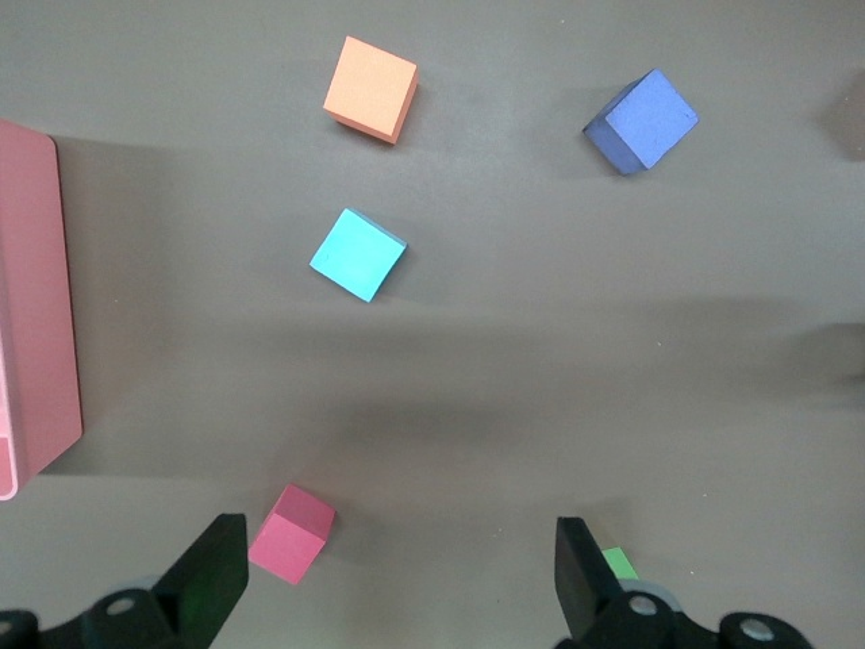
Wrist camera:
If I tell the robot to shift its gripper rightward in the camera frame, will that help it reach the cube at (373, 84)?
no

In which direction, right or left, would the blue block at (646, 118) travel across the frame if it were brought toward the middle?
left

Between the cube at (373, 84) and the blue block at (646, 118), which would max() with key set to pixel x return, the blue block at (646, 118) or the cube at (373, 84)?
the blue block

